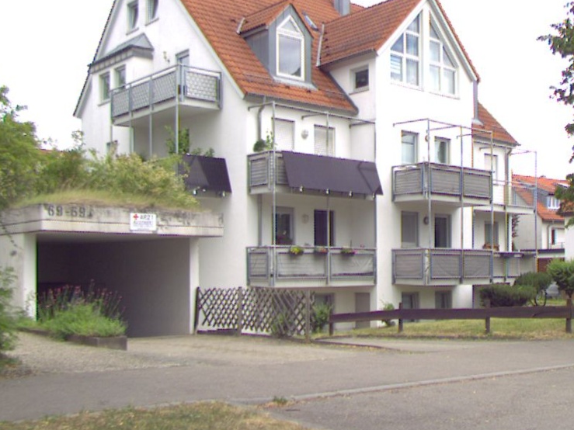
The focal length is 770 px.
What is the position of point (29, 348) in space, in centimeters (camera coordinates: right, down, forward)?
(-383, 193, 1182)

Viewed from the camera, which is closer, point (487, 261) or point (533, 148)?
point (487, 261)

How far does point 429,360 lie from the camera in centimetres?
1134

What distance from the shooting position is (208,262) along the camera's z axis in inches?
998

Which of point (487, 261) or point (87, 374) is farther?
point (487, 261)

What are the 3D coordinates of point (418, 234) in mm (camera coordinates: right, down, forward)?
(4618, 654, 26765)

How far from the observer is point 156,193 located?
1718cm

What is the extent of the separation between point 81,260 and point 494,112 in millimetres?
19370

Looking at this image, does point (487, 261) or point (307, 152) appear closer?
point (307, 152)

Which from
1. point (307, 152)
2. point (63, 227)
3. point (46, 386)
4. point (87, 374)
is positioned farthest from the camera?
point (307, 152)

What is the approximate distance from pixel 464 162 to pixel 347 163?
624 cm

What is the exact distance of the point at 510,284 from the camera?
89.3 ft

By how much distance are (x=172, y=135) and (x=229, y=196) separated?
2488 mm

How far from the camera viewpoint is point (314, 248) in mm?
23613

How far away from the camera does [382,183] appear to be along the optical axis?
25.6 metres

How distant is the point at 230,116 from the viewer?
2460cm

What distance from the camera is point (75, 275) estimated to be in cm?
2302

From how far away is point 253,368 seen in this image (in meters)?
9.96

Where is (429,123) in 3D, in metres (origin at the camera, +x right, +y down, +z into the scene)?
(4.67, -2.85, 24.88)

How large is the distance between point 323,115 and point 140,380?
18.0 meters

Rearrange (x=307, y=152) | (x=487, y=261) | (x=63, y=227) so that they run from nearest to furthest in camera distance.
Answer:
(x=63, y=227), (x=307, y=152), (x=487, y=261)

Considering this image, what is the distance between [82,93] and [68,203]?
60.9ft

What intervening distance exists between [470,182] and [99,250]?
487 inches
